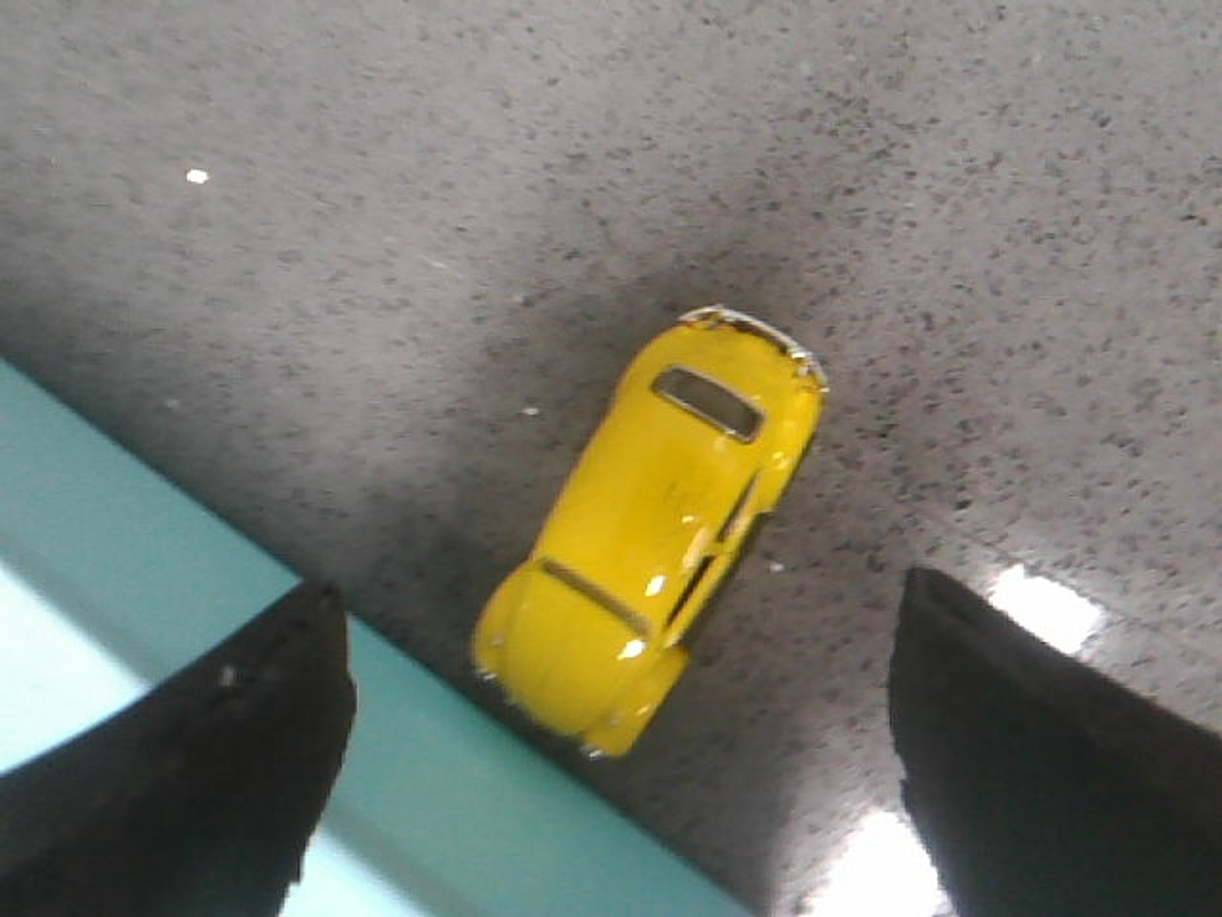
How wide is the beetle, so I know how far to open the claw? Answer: 4.2 cm
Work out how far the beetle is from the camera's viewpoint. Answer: 19.7 cm
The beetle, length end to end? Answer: 10.6 cm
